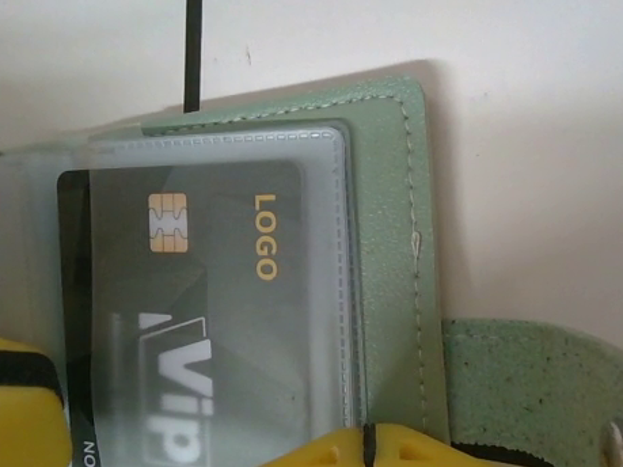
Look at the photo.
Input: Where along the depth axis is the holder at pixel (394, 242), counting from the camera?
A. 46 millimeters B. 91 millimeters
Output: B
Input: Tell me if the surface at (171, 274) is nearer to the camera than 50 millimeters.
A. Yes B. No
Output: B
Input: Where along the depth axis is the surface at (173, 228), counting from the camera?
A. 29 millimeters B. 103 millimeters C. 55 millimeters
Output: B
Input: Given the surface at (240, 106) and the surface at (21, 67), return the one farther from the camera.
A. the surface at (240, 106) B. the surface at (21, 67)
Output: B
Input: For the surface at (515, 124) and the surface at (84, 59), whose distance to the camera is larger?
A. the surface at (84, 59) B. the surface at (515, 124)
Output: A
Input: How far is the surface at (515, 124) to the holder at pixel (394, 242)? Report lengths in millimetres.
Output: 28 millimeters
